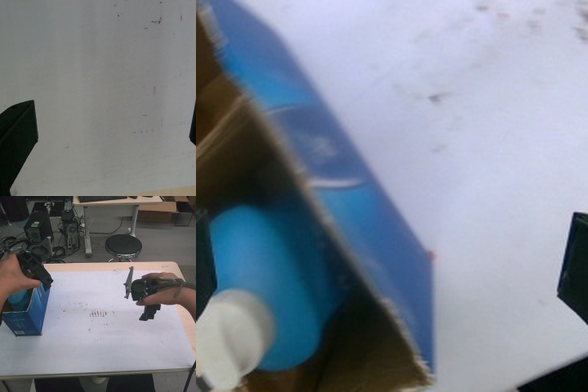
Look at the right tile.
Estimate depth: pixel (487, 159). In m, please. ~0.304 metres.
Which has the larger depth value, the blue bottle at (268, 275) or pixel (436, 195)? Pixel (436, 195).
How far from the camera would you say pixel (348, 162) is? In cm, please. ~24.9 centimetres.
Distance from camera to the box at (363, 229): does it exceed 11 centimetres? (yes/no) Yes.
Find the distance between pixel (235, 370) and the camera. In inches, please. ~4.8 inches.
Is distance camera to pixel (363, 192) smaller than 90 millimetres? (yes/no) No.
